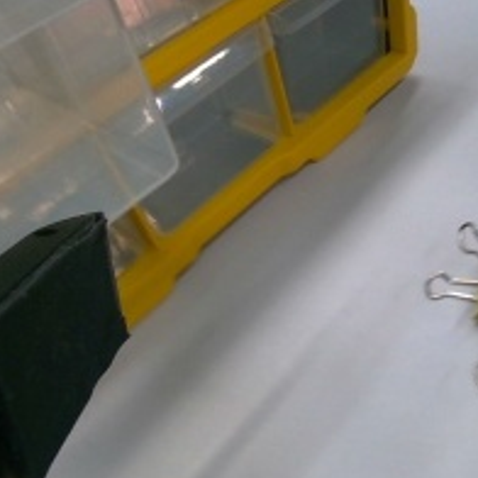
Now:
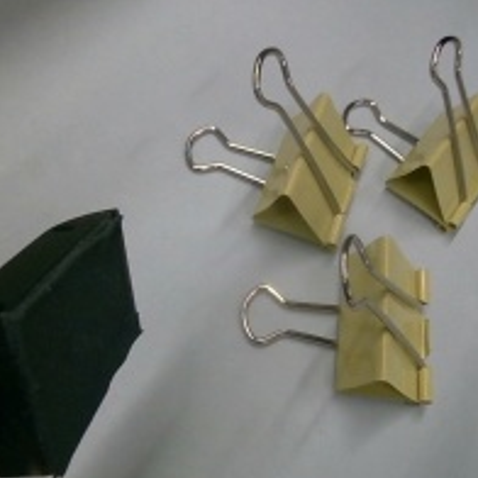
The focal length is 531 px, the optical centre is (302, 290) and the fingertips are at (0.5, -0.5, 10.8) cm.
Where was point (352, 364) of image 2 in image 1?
out of view
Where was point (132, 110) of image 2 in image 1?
[391, 272]
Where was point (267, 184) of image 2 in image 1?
out of view
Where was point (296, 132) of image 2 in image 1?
out of view
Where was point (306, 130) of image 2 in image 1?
out of view
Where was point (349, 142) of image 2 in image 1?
out of view
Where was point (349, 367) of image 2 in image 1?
out of view
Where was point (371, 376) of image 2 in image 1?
out of view
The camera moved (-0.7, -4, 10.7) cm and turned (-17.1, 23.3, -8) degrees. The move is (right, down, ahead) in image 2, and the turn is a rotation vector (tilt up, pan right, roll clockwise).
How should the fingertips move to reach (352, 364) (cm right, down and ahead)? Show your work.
Match in image 1: out of view, so can't triangulate
Depth by eye ≈ 14.2 cm
Right of the camera = (x - centre x) · depth / focal length = (352 - 302) · 14.2 / 531 = 1.3 cm
Down from the camera = (y - centre y) · depth / focal length = (364 - 290) · 14.2 / 531 = 2.0 cm
From the fingertips = (right, down, depth) - fingertips = (1.3, 2.0, 14.2) - (0.5, -0.5, 10.8) = (0.8, 2.5, 3.4) cm
Would the fingertips close on that exact spot? no
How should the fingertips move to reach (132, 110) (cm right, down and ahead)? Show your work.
Match in image 1: (391, 272)
Lens distortion: small
Without the rotation = (391, 272) rotated by (17.1, -23.3, 8) degrees = (183, 101)
Parallax in x = 183 - 132 = 51 px
Pixels from centre = 183 - 302 = -119 px
Depth = (focal length · move right - pixels from centre · move ahead) / parallax = (531 · (-0.7) - (-119) · 10.7) / 51 = (-371.7 - (-1273.3)) / 51 = 901.6 / 51 = 17.7 cm
Right of the camera = (x - centre x) · depth / focal length = (132 - 302) · 17.7 / 531 = -5.7 cm
Down from the camera = (y - centre y) · depth / focal length = (110 - 290) · 17.7 / 531 = -6.0 cm
From the fingertips = (right, down, depth) - fingertips = (-5.7, -6.0, 17.7) - (0.5, -0.5, 10.8) = (-6.2, -5.5, 6.9) cm
Would the fingertips close on that exact spot? no
